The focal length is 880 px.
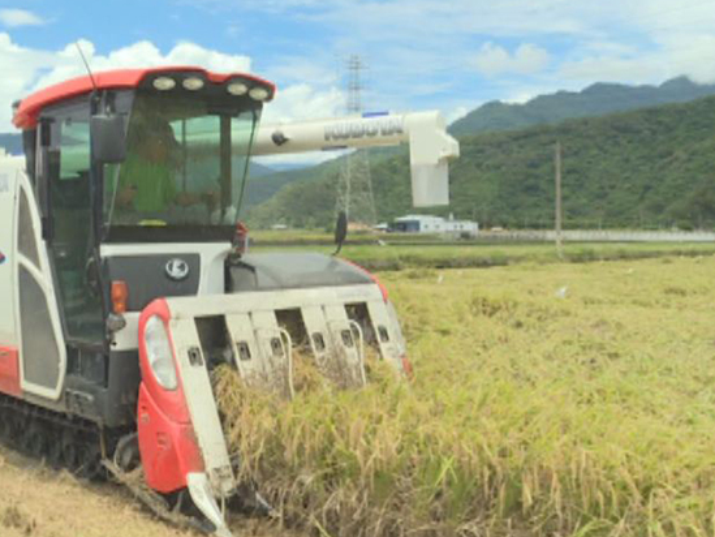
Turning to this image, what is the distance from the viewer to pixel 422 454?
4669 mm

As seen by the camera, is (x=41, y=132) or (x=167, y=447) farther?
(x=41, y=132)

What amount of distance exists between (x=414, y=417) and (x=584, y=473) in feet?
3.46

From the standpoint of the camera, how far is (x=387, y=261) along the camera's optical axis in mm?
33870

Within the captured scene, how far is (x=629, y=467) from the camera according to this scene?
428 centimetres

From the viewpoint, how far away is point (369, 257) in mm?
35700

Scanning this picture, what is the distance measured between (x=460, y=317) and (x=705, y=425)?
6.32 m

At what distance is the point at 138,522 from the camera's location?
535 centimetres

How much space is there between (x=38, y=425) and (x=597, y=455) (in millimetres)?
4694

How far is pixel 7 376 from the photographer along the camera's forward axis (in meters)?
6.90

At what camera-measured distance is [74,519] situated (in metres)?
5.37

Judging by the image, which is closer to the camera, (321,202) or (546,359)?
(546,359)

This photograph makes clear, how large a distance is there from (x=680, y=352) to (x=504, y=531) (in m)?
5.83

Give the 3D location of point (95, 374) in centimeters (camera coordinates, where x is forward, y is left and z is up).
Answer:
(605, 180, -73)

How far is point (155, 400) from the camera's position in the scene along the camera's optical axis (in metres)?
5.41

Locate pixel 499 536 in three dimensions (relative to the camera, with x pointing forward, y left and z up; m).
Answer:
(4.37, -0.70, -1.32)

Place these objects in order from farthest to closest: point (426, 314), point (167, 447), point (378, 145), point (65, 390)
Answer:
1. point (426, 314)
2. point (378, 145)
3. point (65, 390)
4. point (167, 447)

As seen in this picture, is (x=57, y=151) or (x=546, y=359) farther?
(x=546, y=359)

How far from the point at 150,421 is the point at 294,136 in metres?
3.37

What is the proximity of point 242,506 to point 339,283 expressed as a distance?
1.83 meters

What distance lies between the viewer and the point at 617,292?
19.5m

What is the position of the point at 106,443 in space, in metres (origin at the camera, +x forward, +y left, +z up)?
(6.12, 1.75, -1.22)

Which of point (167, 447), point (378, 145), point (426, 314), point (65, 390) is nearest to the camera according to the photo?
point (167, 447)
